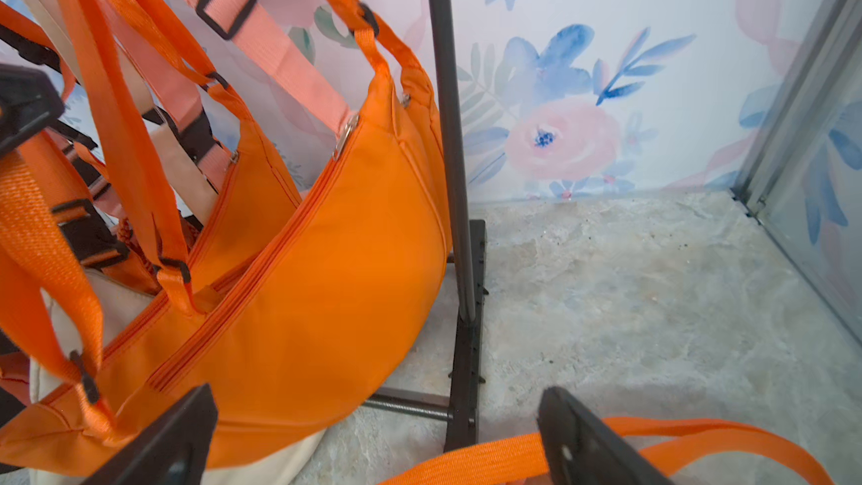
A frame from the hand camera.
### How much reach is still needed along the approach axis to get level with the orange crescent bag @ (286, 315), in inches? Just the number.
4.4

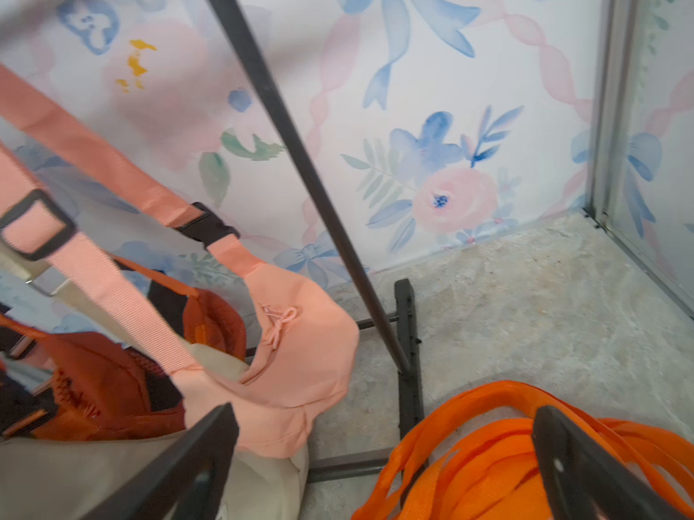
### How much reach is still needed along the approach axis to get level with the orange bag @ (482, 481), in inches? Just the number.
3.9

